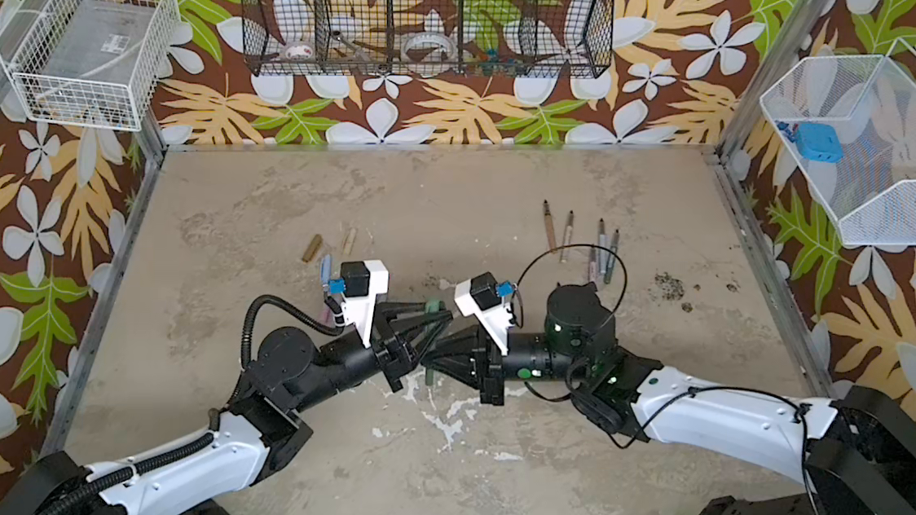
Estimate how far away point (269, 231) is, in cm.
109.5
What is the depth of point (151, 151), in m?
1.240
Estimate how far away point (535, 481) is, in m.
0.832
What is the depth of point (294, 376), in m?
0.585
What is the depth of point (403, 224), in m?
1.107
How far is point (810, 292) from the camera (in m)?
1.011
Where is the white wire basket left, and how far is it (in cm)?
(94, 46), 87.3 cm
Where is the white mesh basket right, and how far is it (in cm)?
(882, 145), 84.8 cm
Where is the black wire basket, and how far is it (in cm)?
(428, 11), 100.1 cm
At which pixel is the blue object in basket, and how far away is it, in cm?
(816, 141), 87.1 cm
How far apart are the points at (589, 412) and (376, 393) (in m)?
0.359
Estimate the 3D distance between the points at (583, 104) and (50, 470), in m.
1.041
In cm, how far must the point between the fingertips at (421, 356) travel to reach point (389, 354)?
10.2
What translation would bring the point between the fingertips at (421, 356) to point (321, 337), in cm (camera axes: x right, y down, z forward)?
-11.7, -3.3, -4.6
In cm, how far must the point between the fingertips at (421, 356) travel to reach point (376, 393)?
20.3
